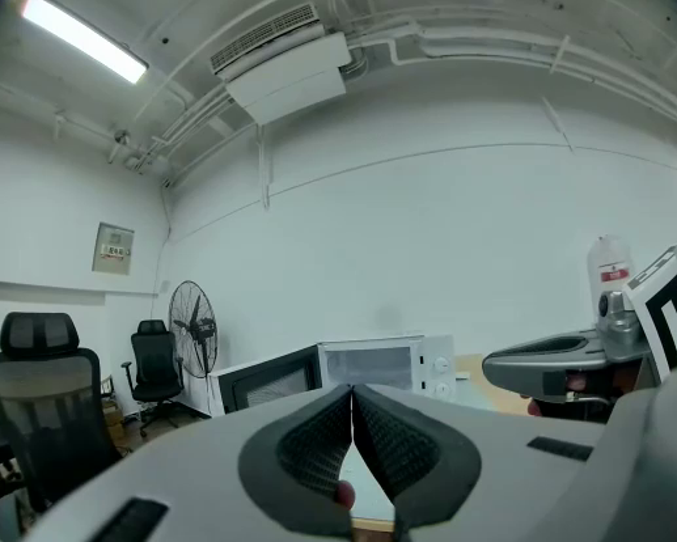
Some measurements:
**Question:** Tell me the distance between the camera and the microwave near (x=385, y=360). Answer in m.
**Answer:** 0.779 metres

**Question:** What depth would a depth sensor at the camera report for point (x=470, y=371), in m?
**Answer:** 0.731 metres

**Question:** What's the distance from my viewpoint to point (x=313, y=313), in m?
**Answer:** 1.350 metres

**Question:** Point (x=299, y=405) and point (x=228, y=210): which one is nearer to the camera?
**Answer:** point (x=299, y=405)

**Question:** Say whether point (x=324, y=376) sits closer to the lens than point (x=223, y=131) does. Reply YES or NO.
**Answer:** YES

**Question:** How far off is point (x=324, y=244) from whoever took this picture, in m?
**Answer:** 1.410 metres

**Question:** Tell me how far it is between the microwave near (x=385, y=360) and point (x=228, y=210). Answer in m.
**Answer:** 1.939 metres

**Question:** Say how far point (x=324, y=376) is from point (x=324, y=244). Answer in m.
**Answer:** 0.981 metres

